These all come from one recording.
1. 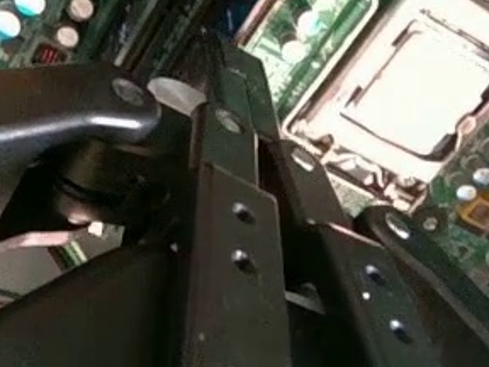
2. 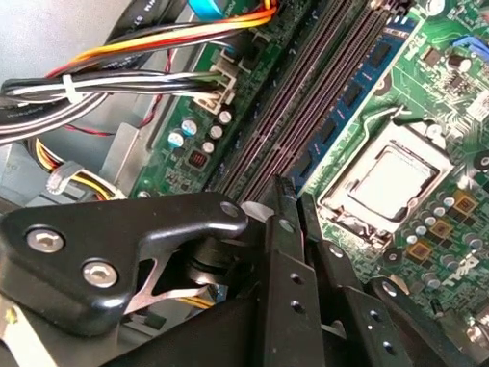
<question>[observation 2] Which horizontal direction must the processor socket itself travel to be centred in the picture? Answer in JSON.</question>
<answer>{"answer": "left"}</answer>
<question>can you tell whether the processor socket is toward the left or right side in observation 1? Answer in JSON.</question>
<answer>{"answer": "right"}</answer>
